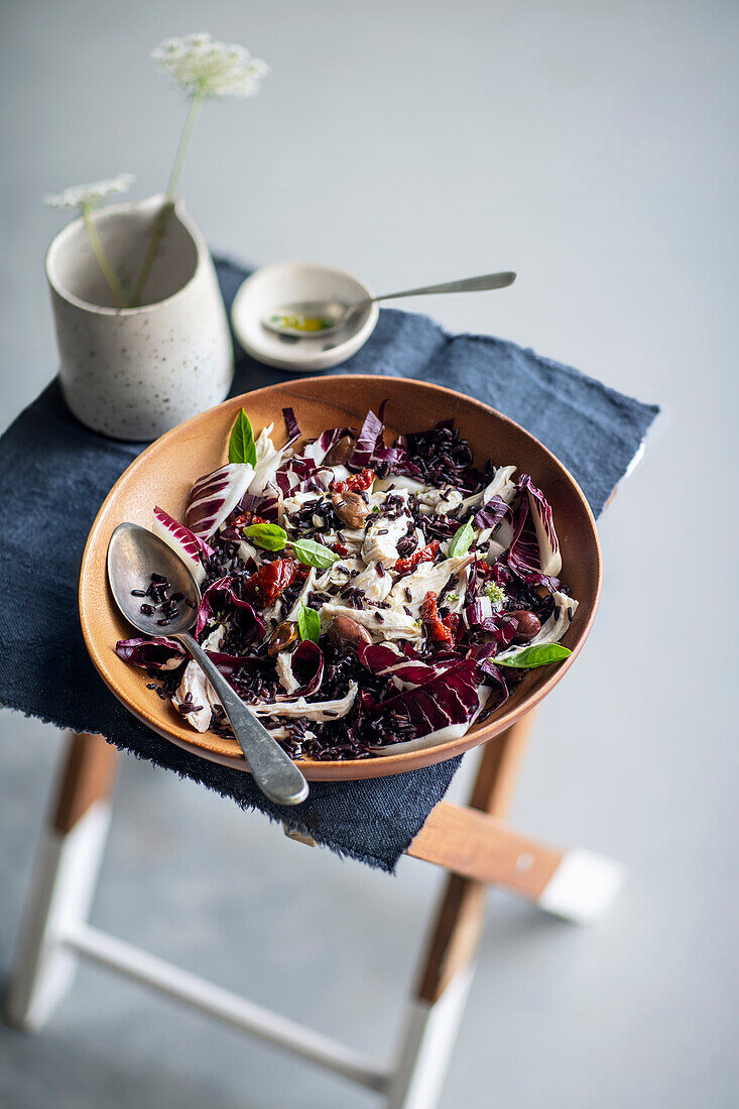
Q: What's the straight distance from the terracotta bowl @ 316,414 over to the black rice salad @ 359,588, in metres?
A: 0.139
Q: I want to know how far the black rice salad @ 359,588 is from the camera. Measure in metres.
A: 0.834
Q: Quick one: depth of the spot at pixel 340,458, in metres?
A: 0.906
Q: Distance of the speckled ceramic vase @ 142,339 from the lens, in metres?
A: 0.906
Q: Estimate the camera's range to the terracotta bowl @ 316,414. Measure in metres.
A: 0.928
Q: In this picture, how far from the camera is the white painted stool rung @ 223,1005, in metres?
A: 1.074
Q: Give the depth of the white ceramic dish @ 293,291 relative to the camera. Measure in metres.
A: 1.020
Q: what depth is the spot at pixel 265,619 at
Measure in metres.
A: 0.837
